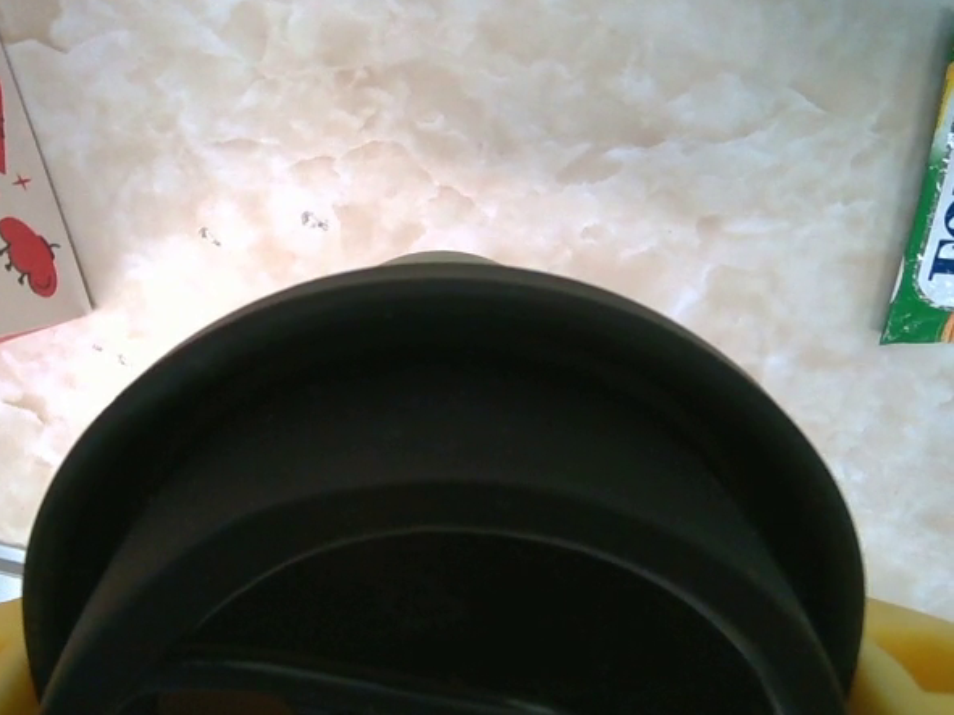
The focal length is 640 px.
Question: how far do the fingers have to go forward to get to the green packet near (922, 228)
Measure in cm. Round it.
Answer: Approximately 21 cm.

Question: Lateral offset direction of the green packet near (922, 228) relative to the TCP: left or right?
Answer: Right.

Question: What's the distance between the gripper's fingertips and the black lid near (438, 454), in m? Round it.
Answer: Approximately 0.05 m.

